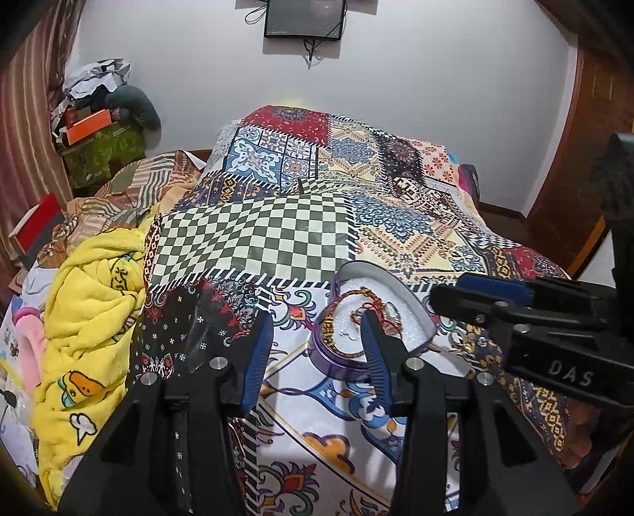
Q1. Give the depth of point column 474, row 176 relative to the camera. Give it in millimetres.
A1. ~1318 mm

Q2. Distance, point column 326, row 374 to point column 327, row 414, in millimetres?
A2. ~34 mm

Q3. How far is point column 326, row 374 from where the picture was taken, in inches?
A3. ~6.7 in

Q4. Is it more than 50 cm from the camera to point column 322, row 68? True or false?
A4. true

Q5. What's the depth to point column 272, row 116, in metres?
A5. ~0.596 m

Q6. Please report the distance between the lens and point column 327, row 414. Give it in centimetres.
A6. ~14.3 cm

